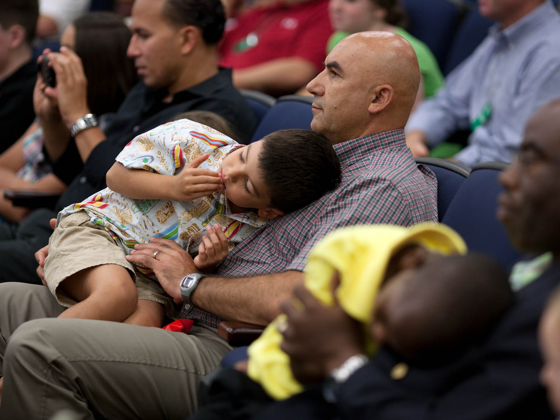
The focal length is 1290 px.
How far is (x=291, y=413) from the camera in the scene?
2252 mm

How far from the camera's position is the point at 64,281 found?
3.60m

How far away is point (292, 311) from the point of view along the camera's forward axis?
7.61 feet

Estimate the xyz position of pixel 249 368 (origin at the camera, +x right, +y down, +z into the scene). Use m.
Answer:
(-0.06, 0.31, 2.50)

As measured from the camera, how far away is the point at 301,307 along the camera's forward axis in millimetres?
2455

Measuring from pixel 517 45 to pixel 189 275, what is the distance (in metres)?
2.54

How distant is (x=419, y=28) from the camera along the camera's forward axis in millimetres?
7715

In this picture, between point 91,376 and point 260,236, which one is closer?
point 91,376

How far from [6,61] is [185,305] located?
355 cm

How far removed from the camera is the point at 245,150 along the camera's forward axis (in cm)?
344

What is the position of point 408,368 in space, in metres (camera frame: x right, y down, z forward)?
(0.21, 0.26, 2.10)

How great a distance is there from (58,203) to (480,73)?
6.78 feet

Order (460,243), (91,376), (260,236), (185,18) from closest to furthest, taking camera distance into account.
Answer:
(460,243) → (91,376) → (260,236) → (185,18)

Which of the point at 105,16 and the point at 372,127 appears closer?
the point at 372,127

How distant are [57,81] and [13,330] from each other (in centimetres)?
164

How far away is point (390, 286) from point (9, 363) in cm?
114

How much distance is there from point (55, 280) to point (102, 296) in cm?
24

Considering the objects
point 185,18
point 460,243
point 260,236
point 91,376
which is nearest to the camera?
point 460,243

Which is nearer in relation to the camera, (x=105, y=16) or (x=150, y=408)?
(x=150, y=408)

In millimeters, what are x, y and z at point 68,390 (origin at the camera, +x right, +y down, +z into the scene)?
(-480, 410, 2934)

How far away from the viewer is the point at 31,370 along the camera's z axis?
9.40 ft

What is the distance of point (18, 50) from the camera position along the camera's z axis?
22.7 ft

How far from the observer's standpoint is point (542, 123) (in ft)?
6.86
